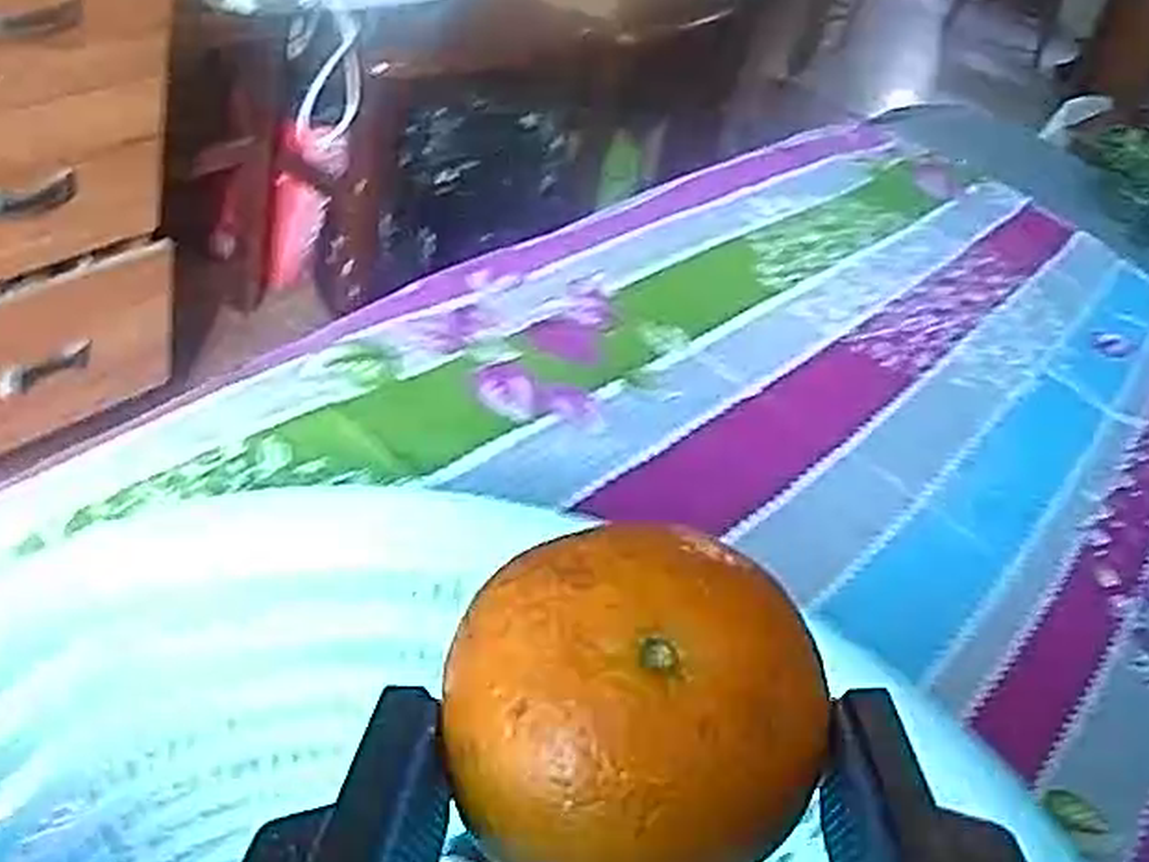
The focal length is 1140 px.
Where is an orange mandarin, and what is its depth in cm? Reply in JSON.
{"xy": [637, 707], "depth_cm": 10.4}
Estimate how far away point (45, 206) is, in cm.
99.6
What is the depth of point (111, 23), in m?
0.949
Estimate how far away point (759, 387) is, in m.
0.668
